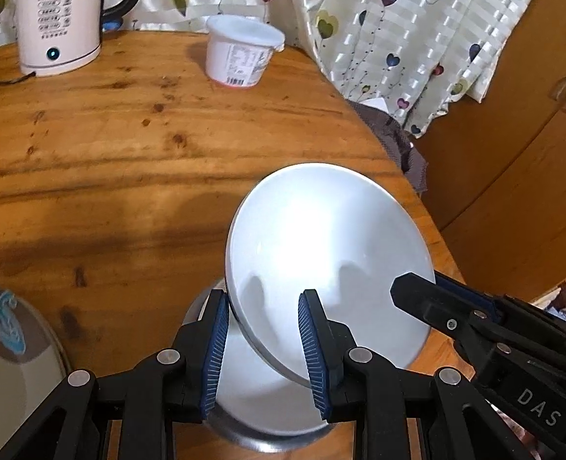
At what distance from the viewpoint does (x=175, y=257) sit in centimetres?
23.7

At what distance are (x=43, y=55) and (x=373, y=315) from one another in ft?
1.629

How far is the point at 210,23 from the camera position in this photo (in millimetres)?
337

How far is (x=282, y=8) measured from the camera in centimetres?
53.9

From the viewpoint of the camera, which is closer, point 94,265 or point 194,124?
point 94,265

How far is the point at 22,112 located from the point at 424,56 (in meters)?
0.986

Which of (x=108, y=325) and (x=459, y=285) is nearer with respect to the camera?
(x=459, y=285)

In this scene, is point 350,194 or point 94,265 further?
point 94,265

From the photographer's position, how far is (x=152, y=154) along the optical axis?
0.286 meters

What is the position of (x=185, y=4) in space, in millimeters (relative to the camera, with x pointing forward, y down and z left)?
(461, -459, 189)

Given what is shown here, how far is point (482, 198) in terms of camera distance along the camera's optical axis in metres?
0.847

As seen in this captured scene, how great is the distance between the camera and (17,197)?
19.9cm

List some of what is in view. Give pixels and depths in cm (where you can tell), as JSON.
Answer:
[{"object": "blue motif", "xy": [8, 326]}, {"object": "pink electric kettle", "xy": [60, 17], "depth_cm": 23.8}, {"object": "white lidded tub", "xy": [241, 54], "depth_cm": 35.7}]

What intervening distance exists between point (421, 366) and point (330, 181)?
227mm

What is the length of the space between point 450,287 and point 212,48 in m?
0.409

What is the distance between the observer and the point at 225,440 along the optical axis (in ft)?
0.564

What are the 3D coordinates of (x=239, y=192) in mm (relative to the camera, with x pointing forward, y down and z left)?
(300, -38, 44)

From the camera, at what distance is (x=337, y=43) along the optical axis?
64.0 cm
